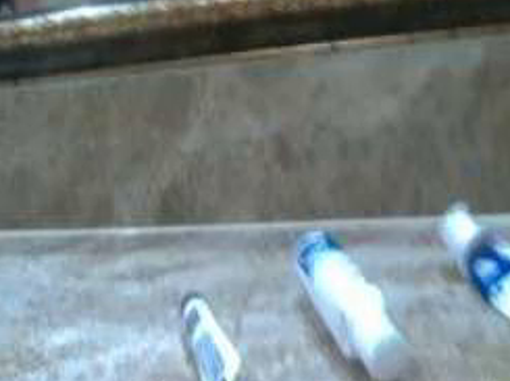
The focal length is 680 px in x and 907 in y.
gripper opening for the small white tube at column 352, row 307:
4.0 cm
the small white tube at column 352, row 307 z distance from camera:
43.7 cm
